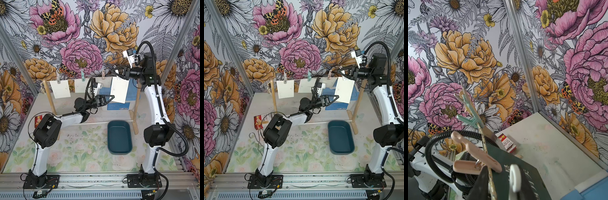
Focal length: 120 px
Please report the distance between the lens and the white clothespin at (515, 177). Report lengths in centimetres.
7.8 cm.

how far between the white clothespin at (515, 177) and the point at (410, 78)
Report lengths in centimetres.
81.4 cm.

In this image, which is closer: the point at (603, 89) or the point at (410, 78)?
The point at (603, 89).

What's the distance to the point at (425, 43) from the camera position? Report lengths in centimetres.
61.6 cm.

